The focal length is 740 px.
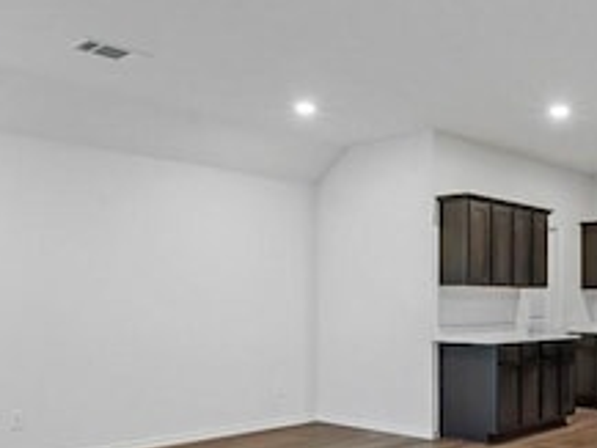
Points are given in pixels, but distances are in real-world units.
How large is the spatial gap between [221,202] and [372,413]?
97.8 inches

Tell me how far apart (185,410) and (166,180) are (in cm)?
207

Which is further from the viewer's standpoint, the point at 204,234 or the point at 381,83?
the point at 204,234

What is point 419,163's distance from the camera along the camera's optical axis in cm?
679

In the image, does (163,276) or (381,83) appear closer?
(381,83)

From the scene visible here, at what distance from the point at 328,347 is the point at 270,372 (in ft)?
2.08

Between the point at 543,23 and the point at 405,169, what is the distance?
9.69ft

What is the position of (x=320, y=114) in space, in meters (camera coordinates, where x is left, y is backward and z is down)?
(-0.24, -6.34, -0.90)

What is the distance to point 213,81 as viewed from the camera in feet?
18.2

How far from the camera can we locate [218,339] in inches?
280

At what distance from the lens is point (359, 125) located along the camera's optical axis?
21.9ft

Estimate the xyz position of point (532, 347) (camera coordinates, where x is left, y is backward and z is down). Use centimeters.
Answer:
(-219, -651, 115)

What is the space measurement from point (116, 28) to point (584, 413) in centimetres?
603

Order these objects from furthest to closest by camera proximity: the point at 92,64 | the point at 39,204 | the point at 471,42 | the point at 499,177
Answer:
the point at 499,177, the point at 39,204, the point at 92,64, the point at 471,42

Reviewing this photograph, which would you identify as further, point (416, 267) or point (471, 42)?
point (416, 267)

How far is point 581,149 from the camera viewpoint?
7.30 m

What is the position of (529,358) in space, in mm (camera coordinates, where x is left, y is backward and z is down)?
(-2157, -6485, 1252)

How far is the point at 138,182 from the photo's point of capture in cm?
682

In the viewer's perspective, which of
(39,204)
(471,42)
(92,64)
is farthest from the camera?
(39,204)

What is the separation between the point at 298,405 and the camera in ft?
24.8

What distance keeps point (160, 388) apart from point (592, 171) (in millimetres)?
5475

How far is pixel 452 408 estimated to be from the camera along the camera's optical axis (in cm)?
640

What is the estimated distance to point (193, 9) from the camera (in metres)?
4.23
